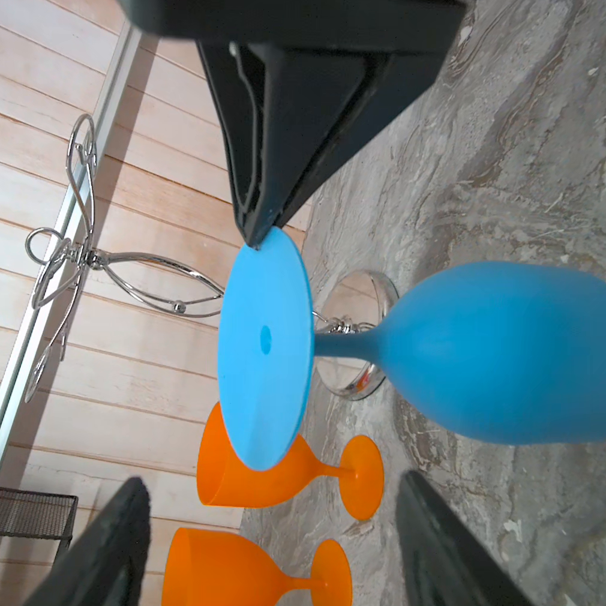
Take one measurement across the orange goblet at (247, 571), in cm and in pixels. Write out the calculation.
True size ≈ 18.4 cm
Endpoints: (165, 571), (350, 571)
Size in the image = 350 − 165 = 185 px
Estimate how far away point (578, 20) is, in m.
0.339
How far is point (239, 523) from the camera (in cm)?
67.0
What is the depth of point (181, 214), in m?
0.689
